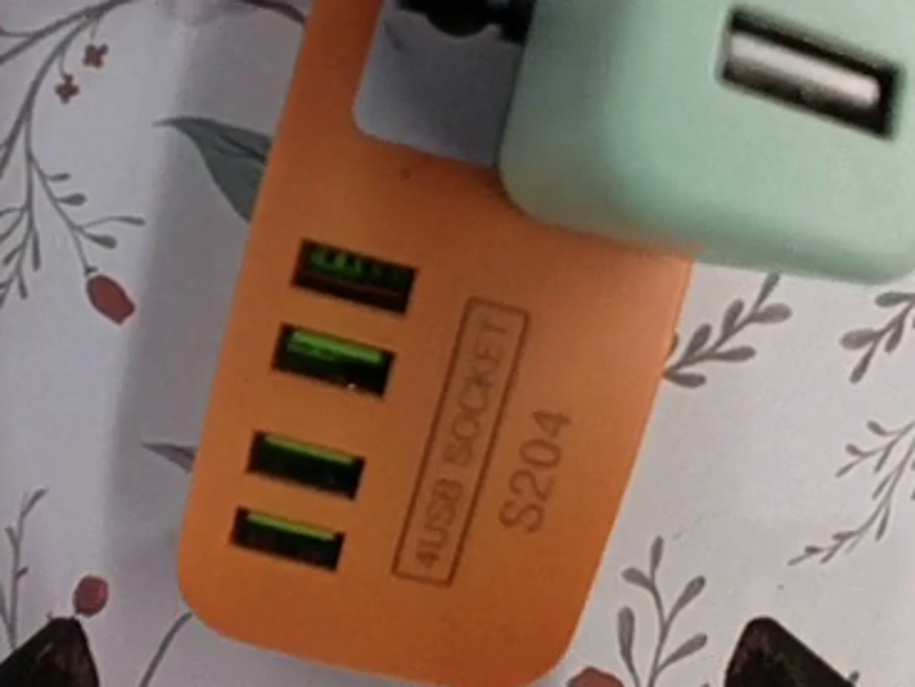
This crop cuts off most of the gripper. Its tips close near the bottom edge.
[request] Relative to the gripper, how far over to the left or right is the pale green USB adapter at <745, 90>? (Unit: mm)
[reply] right: 19 millimeters
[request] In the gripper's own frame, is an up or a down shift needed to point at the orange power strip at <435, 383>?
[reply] up
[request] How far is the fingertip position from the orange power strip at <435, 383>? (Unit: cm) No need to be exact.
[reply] about 4 centimeters
